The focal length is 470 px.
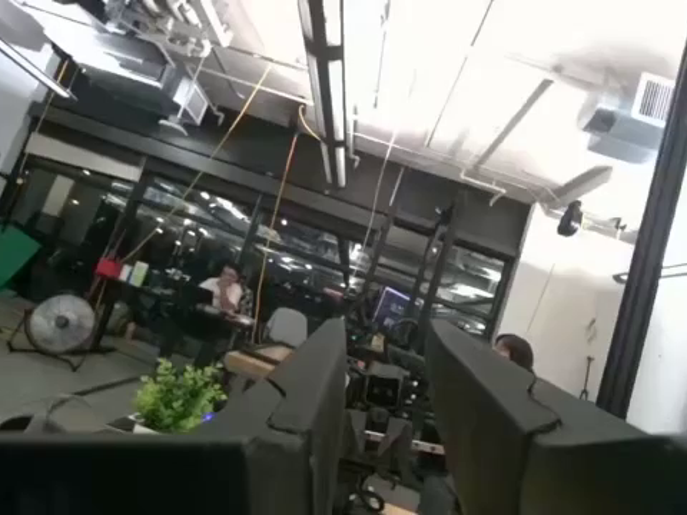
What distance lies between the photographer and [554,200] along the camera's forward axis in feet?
13.65

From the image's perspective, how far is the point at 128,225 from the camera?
460.8cm

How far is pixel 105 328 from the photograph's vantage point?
439.1 cm

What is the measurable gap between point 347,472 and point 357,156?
13.632 ft

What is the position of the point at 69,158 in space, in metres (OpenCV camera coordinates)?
(-2.796, -1.015, 4.718)

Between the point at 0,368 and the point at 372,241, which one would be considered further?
the point at 372,241

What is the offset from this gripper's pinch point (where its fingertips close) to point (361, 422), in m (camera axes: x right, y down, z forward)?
(0.011, 0.180, 0.449)

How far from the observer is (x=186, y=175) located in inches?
184.89

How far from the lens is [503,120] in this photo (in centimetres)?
333.0

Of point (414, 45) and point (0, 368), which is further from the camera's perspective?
point (0, 368)

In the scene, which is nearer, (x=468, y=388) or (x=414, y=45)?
(x=468, y=388)

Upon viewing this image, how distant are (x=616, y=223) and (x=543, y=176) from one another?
35.04 inches

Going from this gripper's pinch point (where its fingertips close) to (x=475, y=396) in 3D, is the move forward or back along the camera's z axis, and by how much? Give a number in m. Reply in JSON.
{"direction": "back", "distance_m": 0.034}

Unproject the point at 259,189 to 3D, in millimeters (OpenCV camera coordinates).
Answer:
(-837, -680, 4653)

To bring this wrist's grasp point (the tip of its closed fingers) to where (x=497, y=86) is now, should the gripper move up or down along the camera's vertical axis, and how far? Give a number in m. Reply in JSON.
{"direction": "up", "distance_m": 1.125}

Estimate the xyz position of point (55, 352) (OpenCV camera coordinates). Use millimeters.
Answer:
(-2273, 750, 3630)

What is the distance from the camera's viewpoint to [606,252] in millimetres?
4157

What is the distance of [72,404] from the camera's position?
112.87 inches

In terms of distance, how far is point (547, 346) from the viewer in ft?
13.43

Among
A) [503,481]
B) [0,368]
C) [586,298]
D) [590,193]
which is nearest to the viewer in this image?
[503,481]

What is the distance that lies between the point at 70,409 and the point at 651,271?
3.12 meters

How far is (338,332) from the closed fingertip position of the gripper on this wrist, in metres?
0.02

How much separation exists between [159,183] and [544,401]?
5.04 metres

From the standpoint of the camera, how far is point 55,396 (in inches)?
113.68

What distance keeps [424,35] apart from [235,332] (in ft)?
9.63

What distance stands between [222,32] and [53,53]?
6.371 feet

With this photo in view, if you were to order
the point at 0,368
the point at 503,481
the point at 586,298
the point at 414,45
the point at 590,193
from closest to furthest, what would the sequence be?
the point at 503,481
the point at 414,45
the point at 0,368
the point at 590,193
the point at 586,298
